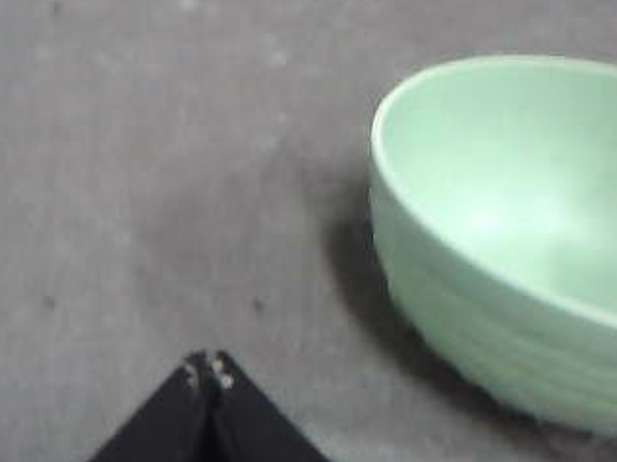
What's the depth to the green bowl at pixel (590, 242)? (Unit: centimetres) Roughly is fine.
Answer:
35 centimetres.
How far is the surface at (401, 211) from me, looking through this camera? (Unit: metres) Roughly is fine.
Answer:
0.25 metres.
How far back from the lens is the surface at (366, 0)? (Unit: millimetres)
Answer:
551 millimetres.
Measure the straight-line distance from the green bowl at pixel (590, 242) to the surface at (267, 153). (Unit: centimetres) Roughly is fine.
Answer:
14 centimetres.
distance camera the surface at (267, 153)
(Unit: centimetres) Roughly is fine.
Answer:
40 centimetres.
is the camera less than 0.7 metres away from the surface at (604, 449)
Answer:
Yes.
